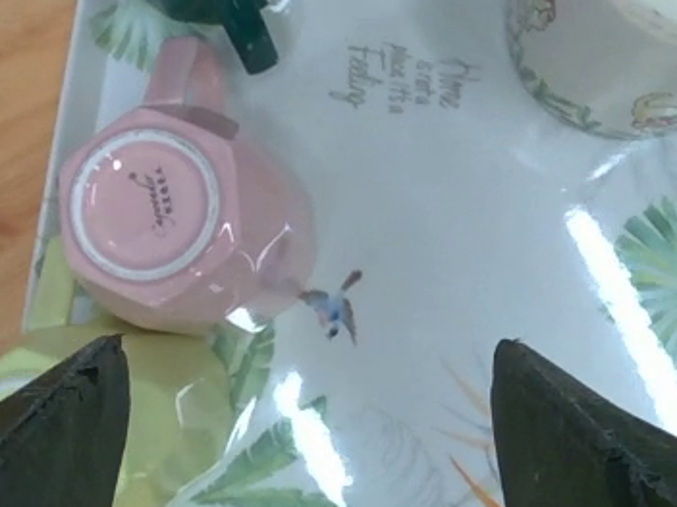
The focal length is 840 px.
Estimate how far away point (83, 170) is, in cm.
26.0
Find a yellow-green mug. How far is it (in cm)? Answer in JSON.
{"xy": [178, 430], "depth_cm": 28.3}
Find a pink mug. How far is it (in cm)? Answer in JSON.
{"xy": [184, 207], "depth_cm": 25.8}
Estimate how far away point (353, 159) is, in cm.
36.6
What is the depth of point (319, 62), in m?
0.371
